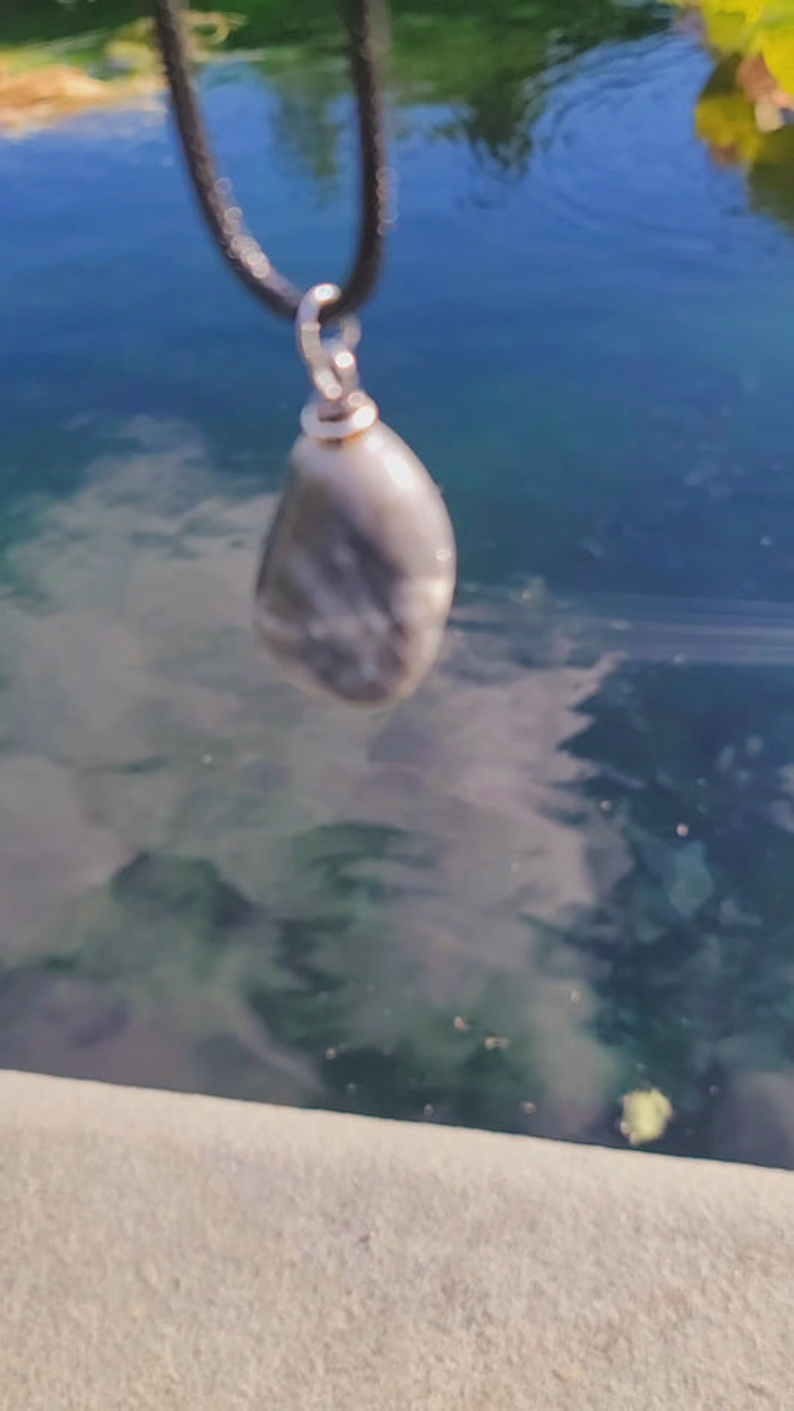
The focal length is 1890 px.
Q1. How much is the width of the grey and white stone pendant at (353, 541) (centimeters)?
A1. 1.6 cm

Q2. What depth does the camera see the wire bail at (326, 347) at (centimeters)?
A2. 15.7 cm

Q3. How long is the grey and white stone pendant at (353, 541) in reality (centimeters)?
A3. 3.6 cm

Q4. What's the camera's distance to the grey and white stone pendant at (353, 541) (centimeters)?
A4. 16.1 cm

